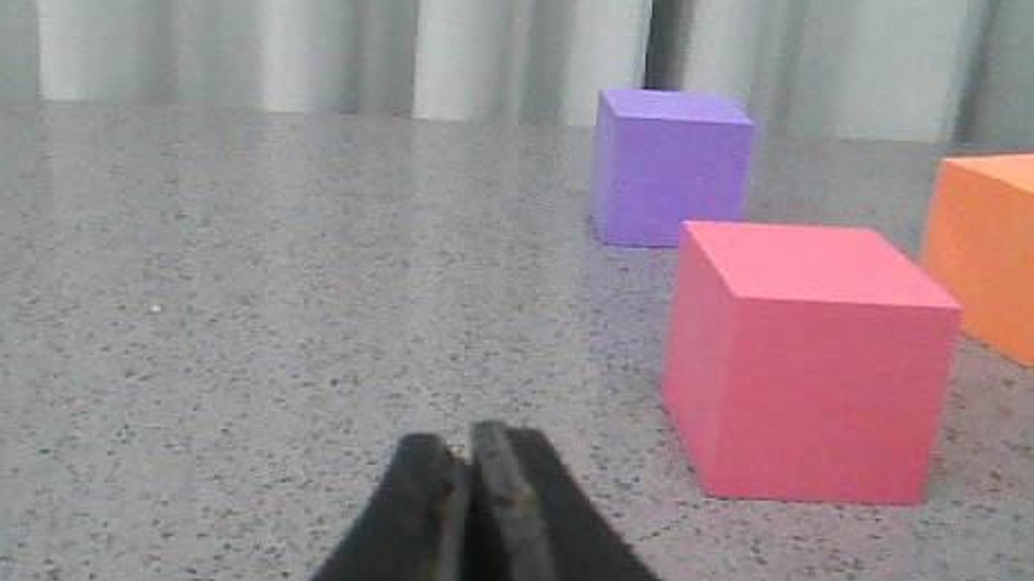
In the real world, how wide is the pinkish-red cube near (809, 336)?
1. 8.2 centimeters 2. 12.7 centimeters
1
